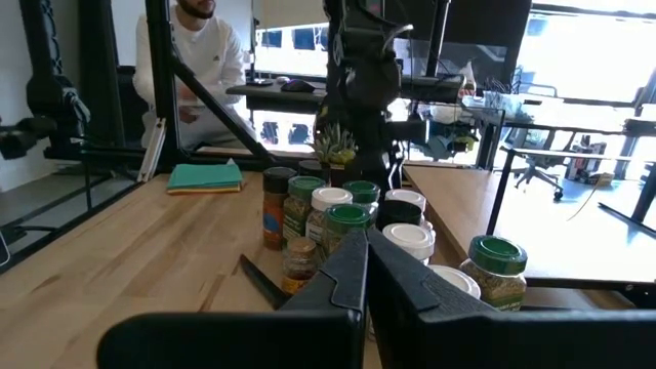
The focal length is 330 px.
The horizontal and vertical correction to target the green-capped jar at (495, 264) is 12 cm to the right and 10 cm down.
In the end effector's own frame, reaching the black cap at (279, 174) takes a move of 8 cm to the left, 8 cm down and 30 cm forward.
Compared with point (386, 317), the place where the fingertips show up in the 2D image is higher.
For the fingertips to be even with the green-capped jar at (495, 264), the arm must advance 13 cm.
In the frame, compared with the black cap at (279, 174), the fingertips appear lower.
